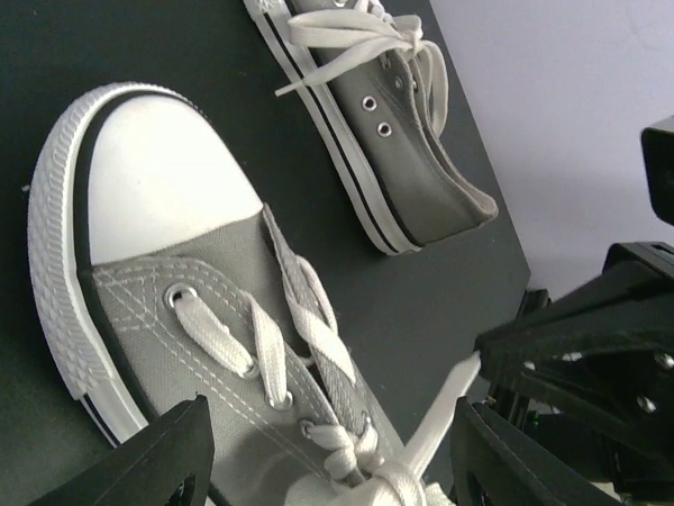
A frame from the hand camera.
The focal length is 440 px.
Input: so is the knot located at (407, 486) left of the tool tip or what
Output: No
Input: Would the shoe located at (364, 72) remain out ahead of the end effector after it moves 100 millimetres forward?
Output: Yes
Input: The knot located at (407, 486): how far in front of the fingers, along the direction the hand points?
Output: 24 millimetres
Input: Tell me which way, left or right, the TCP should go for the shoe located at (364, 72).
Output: Right
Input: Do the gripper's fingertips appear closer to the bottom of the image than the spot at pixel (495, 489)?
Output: No
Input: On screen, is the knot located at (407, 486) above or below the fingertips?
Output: Below
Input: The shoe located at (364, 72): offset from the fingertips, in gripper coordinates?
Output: Right: 17 millimetres / up: 66 millimetres / forward: 209 millimetres
